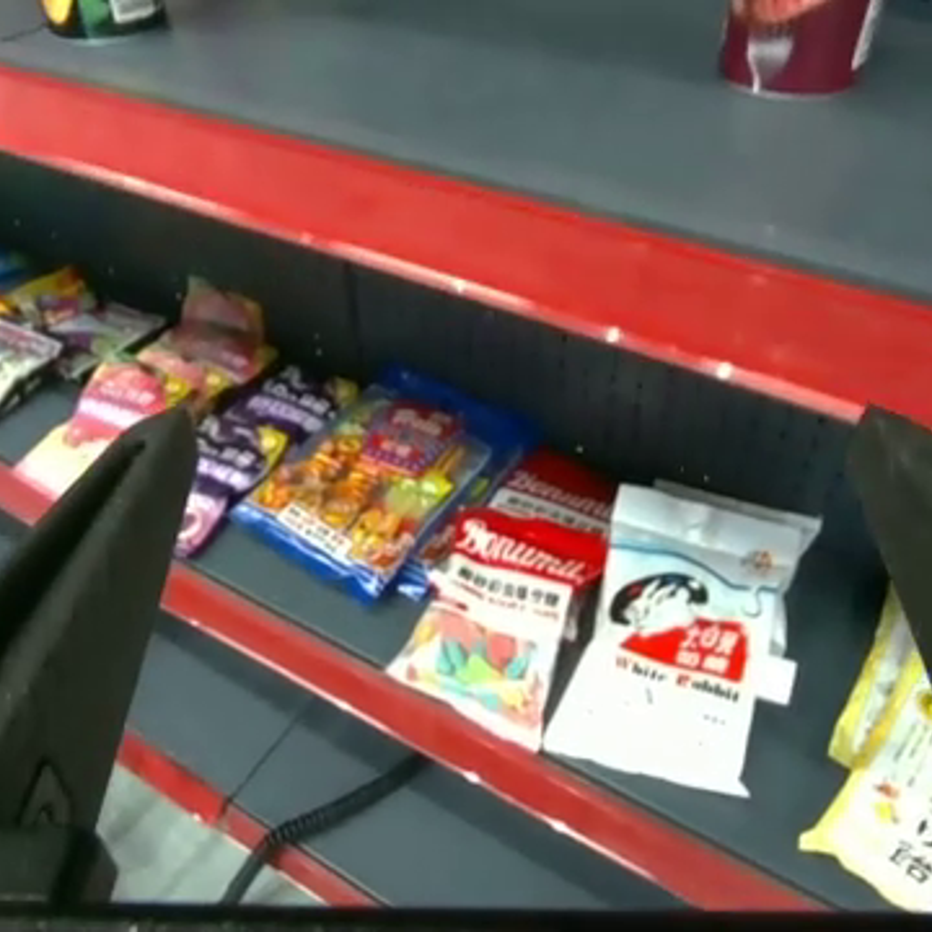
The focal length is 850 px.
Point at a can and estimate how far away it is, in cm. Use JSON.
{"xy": [798, 40], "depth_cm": 36.7}
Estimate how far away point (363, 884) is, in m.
0.942
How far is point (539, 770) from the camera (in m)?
0.600
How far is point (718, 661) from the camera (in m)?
0.608
